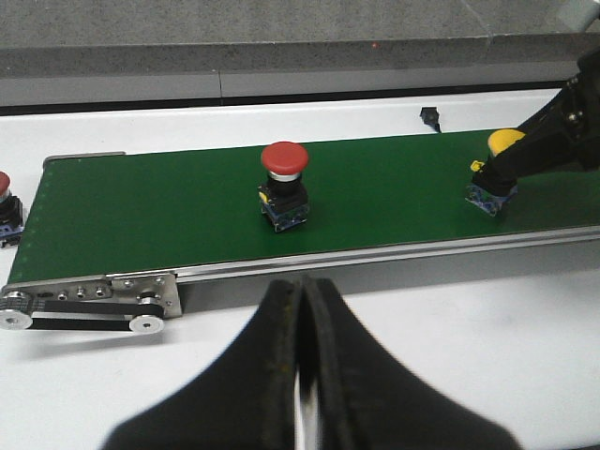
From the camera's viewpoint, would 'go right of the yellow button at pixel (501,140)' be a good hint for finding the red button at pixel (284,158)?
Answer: no
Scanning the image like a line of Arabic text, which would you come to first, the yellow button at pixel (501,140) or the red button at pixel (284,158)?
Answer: the yellow button
